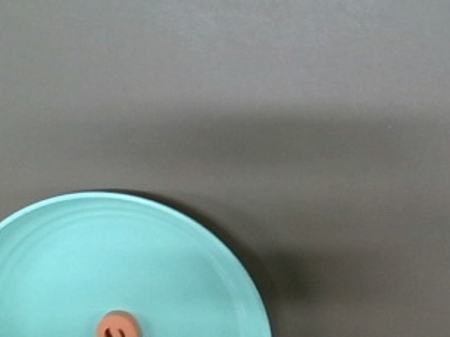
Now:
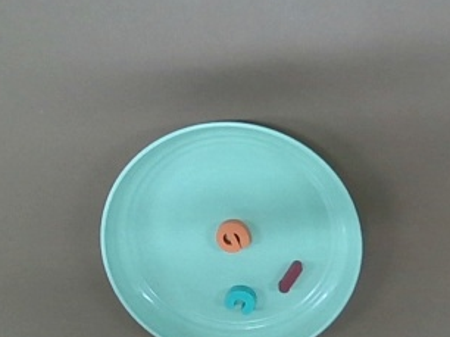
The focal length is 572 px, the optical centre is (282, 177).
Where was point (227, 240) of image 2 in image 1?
[109, 336]
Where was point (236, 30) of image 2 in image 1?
[147, 83]
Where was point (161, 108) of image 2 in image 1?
[46, 165]
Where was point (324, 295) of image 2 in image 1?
out of view
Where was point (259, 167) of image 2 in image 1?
[159, 250]
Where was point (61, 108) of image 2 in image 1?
out of view
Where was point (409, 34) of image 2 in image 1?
[355, 113]
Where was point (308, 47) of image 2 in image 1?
[231, 114]
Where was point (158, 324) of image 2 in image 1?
out of view
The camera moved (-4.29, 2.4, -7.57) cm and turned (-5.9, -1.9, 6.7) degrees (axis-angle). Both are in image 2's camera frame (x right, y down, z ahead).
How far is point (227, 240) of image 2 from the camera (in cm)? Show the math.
Same point in image 1: (109, 336)
Lens distortion: small
With the camera's turn undone = (109, 336) rotated by (5.9, 1.9, -6.7) degrees = (149, 290)
Shift in x = 149 - 227 = -78 px
Pixels from centre = 149 - 282 = -133 px
Depth = (focal length * move right - pixels from centre * move ahead) / shift = (572 * (-4.29) - (-133) * (-7.57)) / (-78) = (-2453.88 - 1006.81) / (-78) = -3460.69 / (-78) = 44.4 cm
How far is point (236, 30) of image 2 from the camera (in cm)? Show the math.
Same point in image 1: (147, 83)
Lens distortion: small
With the camera's turn undone = (147, 83) rotated by (5.9, 1.9, -6.7) degrees = (151, 38)
Shift in x = 151 - 236 = -85 px
Pixels from centre = 151 - 282 = -131 px
Depth = (focal length * move right - pixels from centre * move ahead) / shift = (572 * (-4.29) - (-131) * (-7.57)) / (-85) = (-2453.88 - 991.67) / (-85) = -3445.55 / (-85) = 40.5 cm
